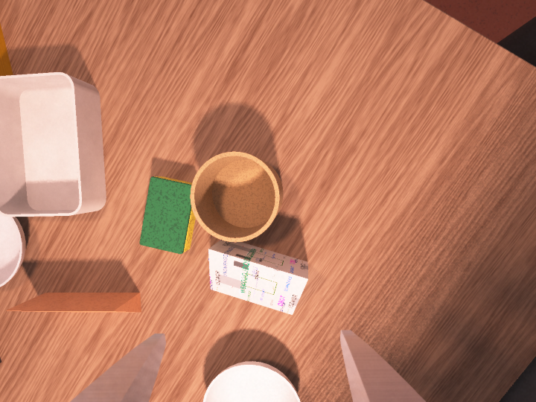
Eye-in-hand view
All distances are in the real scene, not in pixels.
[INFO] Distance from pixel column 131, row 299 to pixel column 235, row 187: 211 mm
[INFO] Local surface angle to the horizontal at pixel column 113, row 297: 90 deg
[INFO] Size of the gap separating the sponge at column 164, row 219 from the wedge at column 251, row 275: 43 mm
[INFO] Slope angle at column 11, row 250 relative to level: 0 deg
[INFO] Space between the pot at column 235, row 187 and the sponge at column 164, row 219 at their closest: 11 mm
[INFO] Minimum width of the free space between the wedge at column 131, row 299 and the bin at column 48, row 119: 120 mm
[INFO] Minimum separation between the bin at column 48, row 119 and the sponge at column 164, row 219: 74 mm
